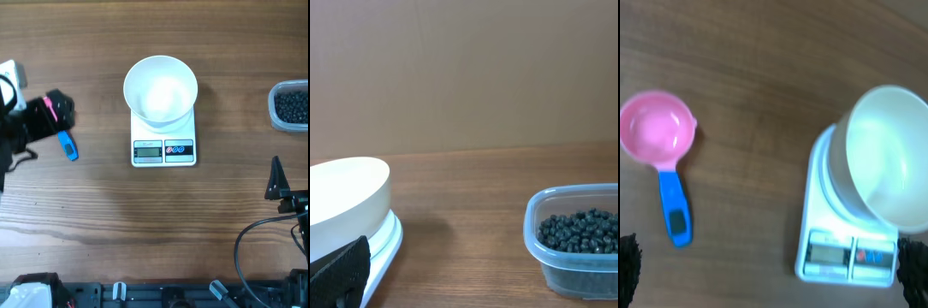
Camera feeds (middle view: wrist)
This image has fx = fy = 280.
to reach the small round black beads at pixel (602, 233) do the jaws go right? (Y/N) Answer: Y
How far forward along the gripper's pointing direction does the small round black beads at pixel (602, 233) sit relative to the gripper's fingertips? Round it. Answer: approx. 15 centimetres
